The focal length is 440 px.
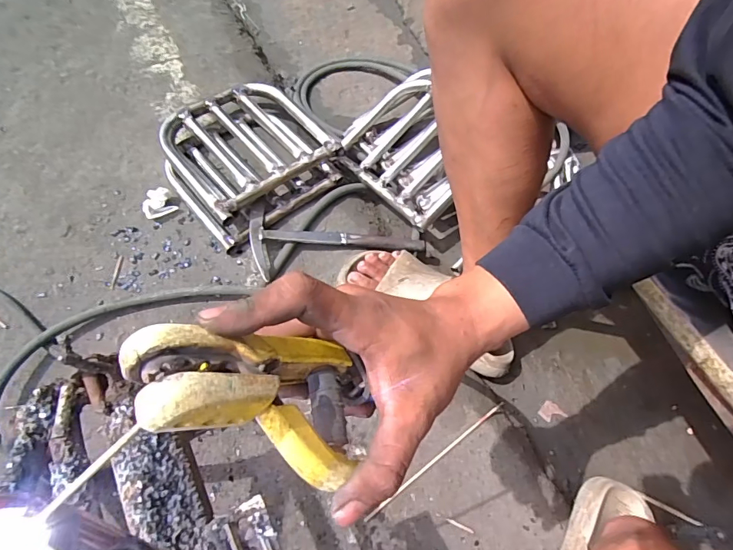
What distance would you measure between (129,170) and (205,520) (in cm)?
65.6

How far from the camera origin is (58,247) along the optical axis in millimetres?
698

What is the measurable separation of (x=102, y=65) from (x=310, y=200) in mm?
555

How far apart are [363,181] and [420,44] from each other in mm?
495

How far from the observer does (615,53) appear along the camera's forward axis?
1.062ft

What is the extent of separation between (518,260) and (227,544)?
0.29 meters

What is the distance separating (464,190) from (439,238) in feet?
1.09

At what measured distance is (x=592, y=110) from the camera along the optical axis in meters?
0.35

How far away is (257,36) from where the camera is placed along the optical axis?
3.476 ft

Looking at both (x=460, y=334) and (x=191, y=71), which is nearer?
(x=460, y=334)

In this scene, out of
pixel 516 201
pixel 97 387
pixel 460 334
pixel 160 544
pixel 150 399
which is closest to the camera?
pixel 150 399

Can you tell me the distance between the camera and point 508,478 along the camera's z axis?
588mm

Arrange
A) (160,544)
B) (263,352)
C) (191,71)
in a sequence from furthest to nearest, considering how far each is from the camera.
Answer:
1. (191,71)
2. (160,544)
3. (263,352)

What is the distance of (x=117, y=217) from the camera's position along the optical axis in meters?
0.73

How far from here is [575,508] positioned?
56.9 centimetres

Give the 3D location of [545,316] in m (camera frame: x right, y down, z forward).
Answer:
(0.116, 0.026, 0.283)

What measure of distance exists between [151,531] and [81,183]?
66.3cm

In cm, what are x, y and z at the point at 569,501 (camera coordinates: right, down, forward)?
(27.6, 30.8, 59.6)

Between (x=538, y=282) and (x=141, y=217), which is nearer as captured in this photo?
(x=538, y=282)

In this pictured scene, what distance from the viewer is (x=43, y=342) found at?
0.60m

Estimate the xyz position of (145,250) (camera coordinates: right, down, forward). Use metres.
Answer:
(-0.353, -0.040, 0.702)

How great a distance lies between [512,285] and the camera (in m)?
0.28

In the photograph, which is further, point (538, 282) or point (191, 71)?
point (191, 71)
